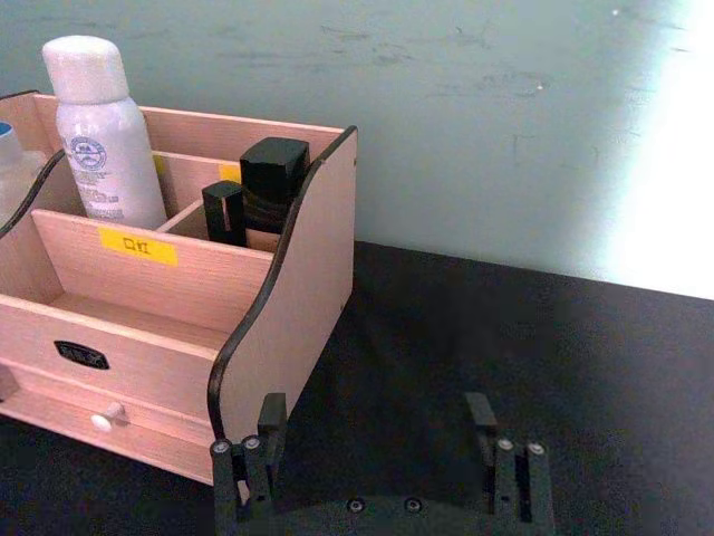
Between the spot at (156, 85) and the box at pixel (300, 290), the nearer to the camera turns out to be the box at pixel (300, 290).
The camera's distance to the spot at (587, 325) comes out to 34.0 centimetres.
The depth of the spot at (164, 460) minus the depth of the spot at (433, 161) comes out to -15.7 centimetres.
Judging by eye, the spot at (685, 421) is 27.0 centimetres from the camera.
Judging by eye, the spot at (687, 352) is 32.0 centimetres from the camera.
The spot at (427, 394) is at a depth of 28.1 centimetres.
